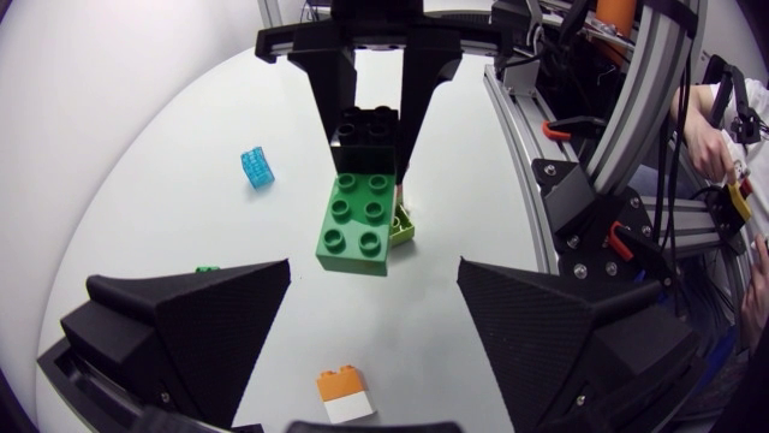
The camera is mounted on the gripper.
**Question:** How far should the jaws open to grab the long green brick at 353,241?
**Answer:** About 0.030 m

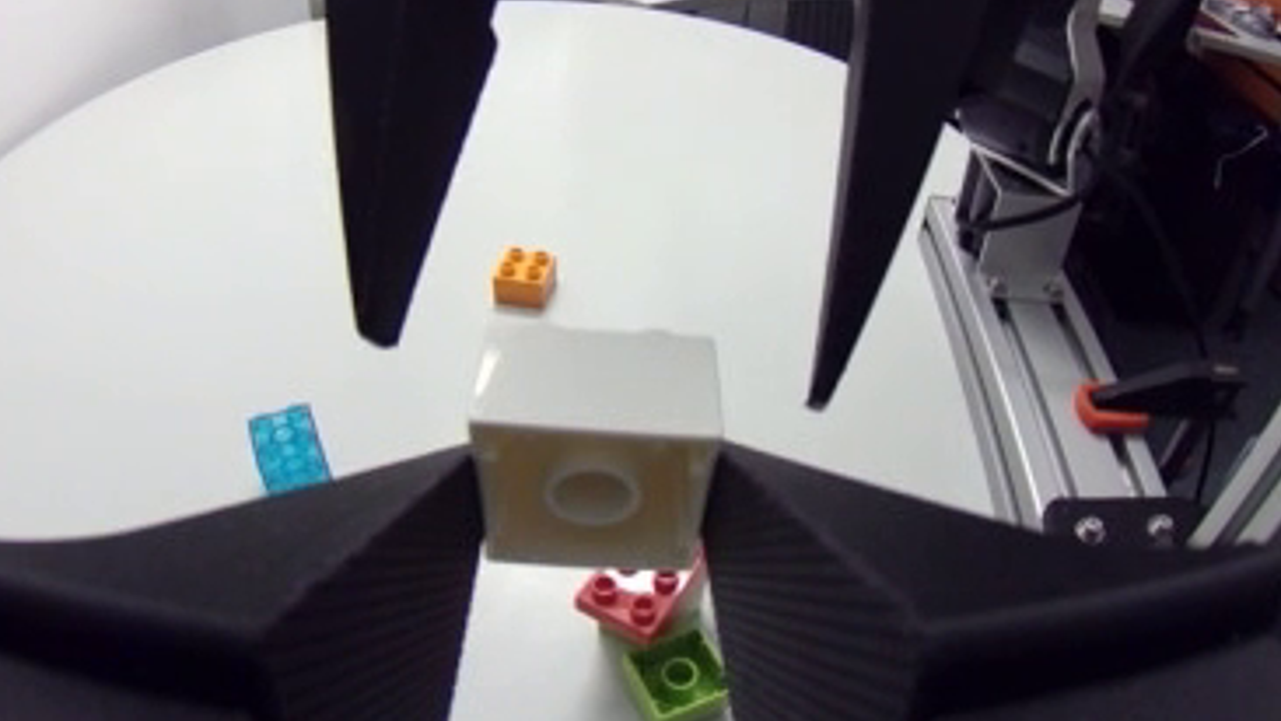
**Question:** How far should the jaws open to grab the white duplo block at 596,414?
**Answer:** About 0.030 m

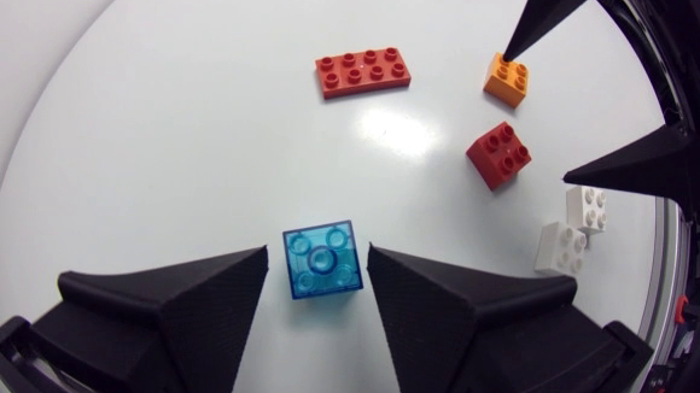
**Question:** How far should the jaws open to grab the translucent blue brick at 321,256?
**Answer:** About 0.030 m

